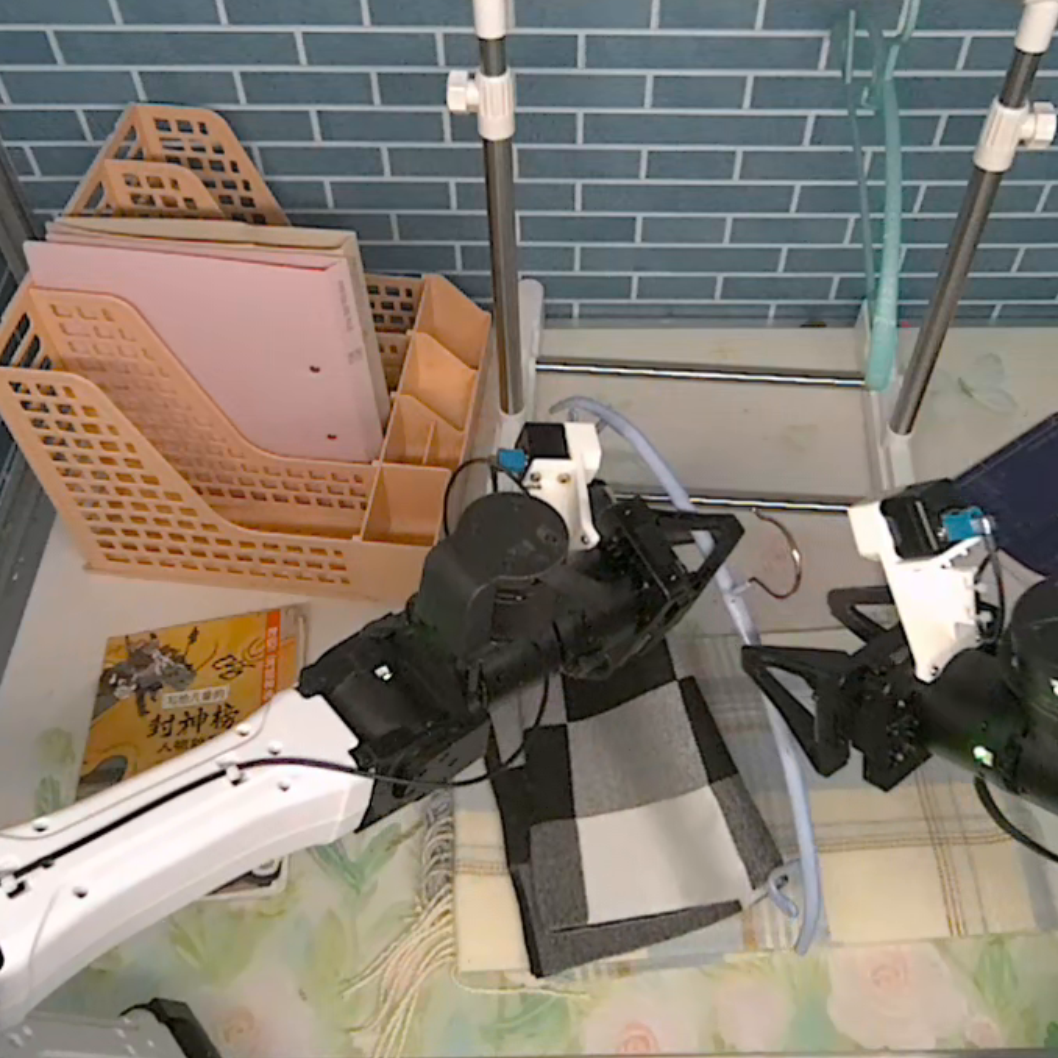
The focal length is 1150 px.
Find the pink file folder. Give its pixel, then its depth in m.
(280, 353), 0.923 m
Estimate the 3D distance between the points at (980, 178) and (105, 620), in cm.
81.1
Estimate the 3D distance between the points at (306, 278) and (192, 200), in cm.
21.5
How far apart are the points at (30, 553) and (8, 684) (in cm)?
14.2
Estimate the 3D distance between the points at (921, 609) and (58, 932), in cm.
40.0
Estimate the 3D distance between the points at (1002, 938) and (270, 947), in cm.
53.4
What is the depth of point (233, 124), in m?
1.048
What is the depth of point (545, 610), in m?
0.576
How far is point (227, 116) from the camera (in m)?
1.044
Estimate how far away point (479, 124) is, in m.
0.838
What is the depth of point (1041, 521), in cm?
106.8
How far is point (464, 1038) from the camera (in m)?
0.800
